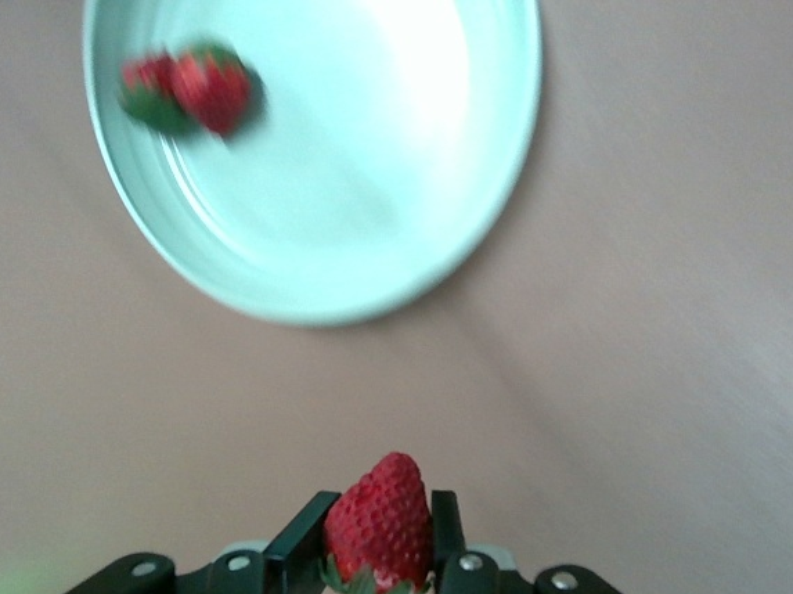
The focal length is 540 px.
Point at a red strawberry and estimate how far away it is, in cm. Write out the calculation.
Location: (209, 76)
Opposite edges: (194, 115), (230, 52)
Span in pixels = sqrt((230 - 194)^2 + (115 - 52)^2) = 73 px
True span ≈ 3.1 cm
Depth = focal length * true span / span in pixels = 540 * 3.1 / 73 = 22.9 cm
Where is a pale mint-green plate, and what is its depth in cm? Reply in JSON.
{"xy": [378, 162], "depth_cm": 23.3}
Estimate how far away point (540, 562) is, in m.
0.263
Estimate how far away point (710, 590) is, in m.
0.244
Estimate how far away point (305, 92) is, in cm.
23.6
